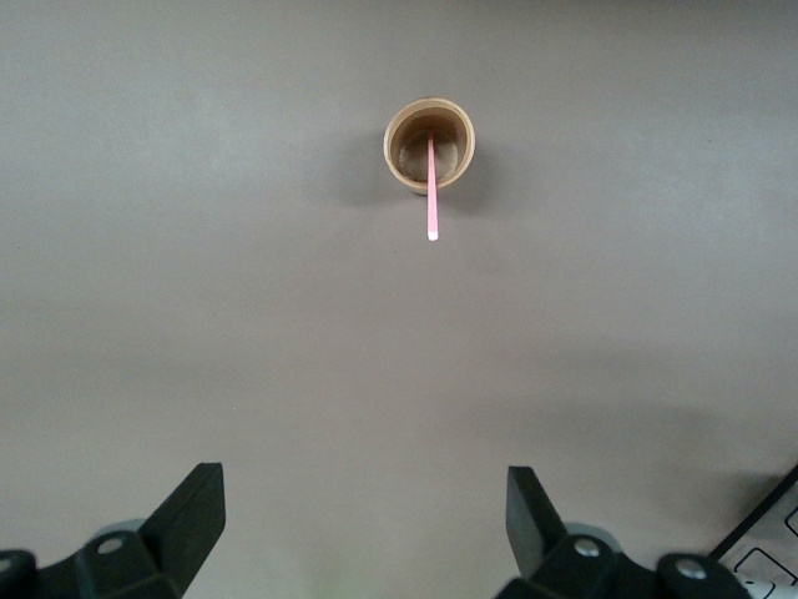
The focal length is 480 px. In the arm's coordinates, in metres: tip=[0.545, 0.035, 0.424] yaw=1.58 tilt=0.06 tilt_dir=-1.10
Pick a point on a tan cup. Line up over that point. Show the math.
Tan cup: pixel (437, 115)
Where the gripper would land: (408, 300)
Gap right in the image: about 0.033 m
Gap up in the image: about 0.194 m
Image right, in the arm's axes = (cos(yaw), sin(yaw)) = (cos(1.58), sin(1.58)) = (-0.009, 1.000)
Image up, in the arm's axes = (-sin(yaw), cos(yaw)) = (-1.000, -0.009)
Move = gap right * image right + gap up * image up = 0.033 * (-0.009, 1.000) + 0.194 * (-1.000, -0.009) = (-0.194, 0.031) m
New position = tip + move = (0.545, 0.035) + (-0.194, 0.031) = (0.351, 0.066) m
Length of the move = sqrt((-0.194)^2 + 0.031^2) = 0.196 m
Already lined up (within 0.02 m)? 0.196 >= 0.02, so no
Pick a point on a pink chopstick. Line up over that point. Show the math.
Pink chopstick: pixel (430, 144)
Where the gripper would land: (408, 300)
Gap right in the image: about 0.028 m
Gap up in the image: about 0.174 m
Image right, in the arm's axes = (cos(yaw), sin(yaw)) = (cos(1.58), sin(1.58)) = (-0.009, 1.000)
Image up, in the arm's axes = (-sin(yaw), cos(yaw)) = (-1.000, -0.009)
Move = gap right * image right + gap up * image up = 0.028 * (-0.009, 1.000) + 0.174 * (-1.000, -0.009) = (-0.174, 0.026) m
New position = tip + move = (0.545, 0.035) + (-0.174, 0.026) = (0.371, 0.061) m
Length of the move = sqrt((-0.174)^2 + 0.026^2) = 0.176 m
Already lined up (within 0.02 m)? 0.176 >= 0.02, so no
